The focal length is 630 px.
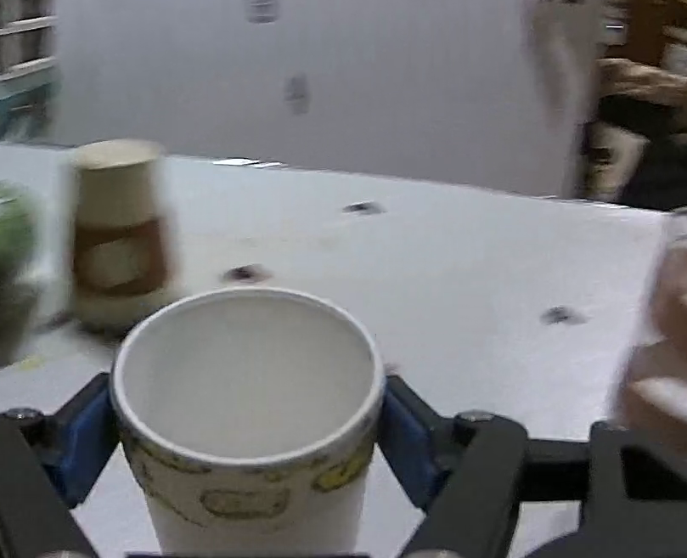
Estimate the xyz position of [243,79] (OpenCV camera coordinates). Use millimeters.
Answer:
(-195, -398, 1208)

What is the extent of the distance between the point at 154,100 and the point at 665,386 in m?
1.194

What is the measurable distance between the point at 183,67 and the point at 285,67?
0.696 feet

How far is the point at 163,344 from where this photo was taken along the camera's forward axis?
135 millimetres

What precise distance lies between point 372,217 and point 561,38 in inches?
31.07

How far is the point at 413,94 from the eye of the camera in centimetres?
119.2

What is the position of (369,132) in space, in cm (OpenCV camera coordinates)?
(5.5, -28.8, 123.3)

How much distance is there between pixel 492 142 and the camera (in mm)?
1217

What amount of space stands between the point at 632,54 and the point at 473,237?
3034 mm

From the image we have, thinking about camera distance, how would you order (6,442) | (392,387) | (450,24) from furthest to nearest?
(450,24) > (392,387) > (6,442)

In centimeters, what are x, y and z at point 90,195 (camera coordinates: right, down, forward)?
(-14.4, -4.7, 33.9)

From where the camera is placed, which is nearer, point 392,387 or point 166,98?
point 392,387

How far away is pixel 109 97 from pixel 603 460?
133.9cm

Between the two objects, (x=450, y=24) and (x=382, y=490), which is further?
(x=450, y=24)

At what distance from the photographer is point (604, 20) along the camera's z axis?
1.096 m

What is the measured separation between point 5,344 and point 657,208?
1297mm

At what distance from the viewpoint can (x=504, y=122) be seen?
1.197 meters

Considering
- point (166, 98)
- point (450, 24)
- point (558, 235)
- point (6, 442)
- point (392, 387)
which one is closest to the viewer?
point (6, 442)

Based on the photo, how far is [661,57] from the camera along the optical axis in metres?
2.857

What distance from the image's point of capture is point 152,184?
0.354 meters

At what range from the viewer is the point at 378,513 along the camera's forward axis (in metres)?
0.267

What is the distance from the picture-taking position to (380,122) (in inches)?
48.13

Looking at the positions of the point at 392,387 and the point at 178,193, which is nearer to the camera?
the point at 392,387
